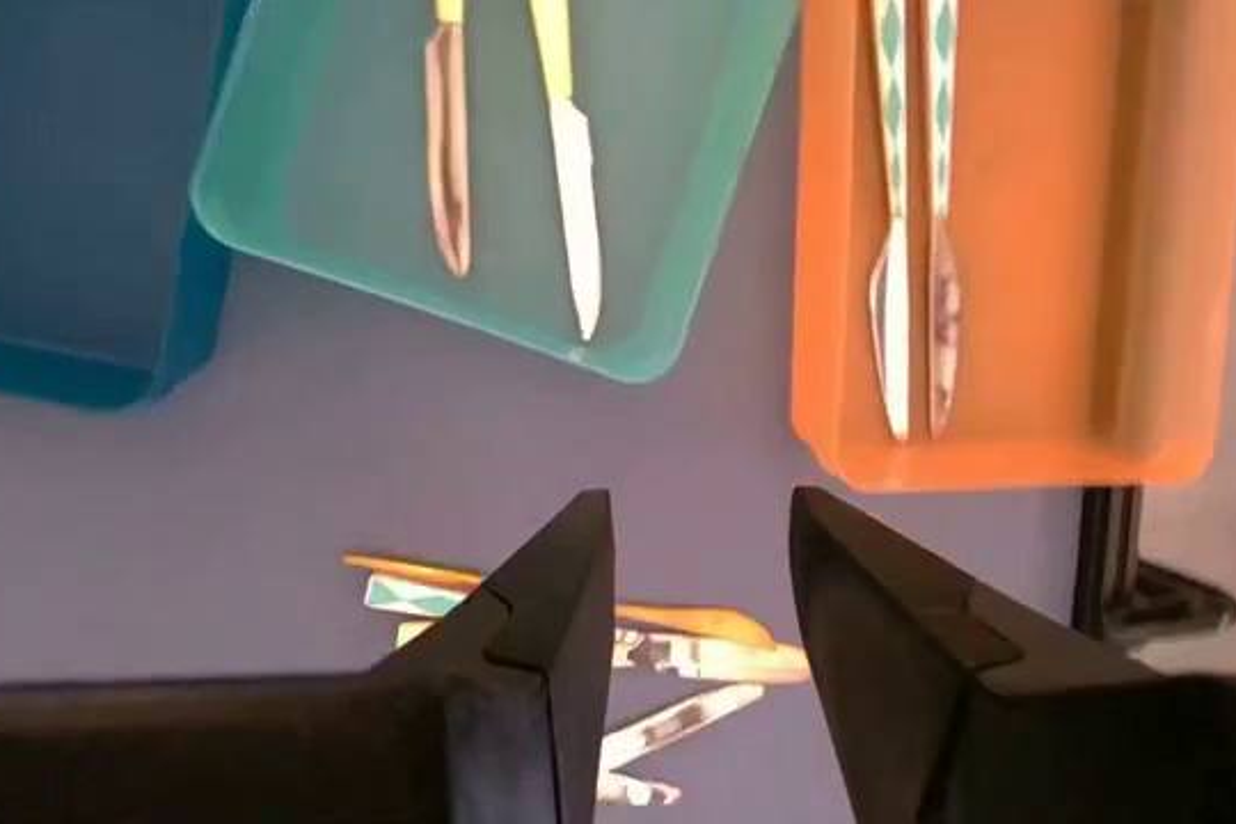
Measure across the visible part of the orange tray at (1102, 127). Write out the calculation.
Physical size ≈ 19.8 cm
Opposite edges: (797, 244), (1234, 244)
Size in pixels = 1234 − 797 = 437 px
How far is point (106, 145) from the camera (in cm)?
31.0
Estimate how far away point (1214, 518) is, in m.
1.345
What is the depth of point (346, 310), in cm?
33.5
